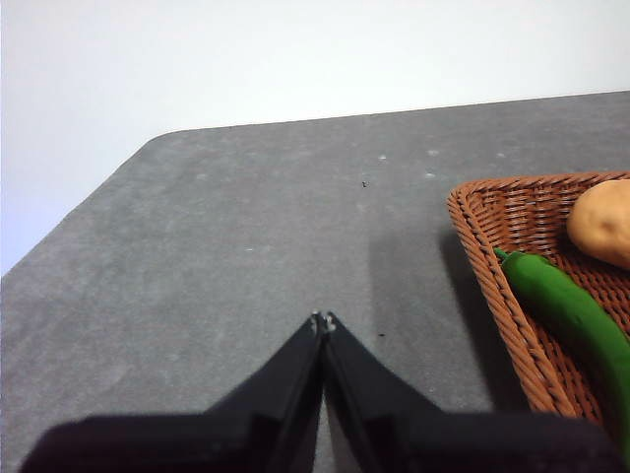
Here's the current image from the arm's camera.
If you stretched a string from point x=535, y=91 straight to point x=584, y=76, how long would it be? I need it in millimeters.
76 mm

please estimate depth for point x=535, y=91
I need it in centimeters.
73.0 cm

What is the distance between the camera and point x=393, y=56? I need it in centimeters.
70.3 cm

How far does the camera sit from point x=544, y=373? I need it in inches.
7.6 in

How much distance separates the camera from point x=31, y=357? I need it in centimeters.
32.2 cm

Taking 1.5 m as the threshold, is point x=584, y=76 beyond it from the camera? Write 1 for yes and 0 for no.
0

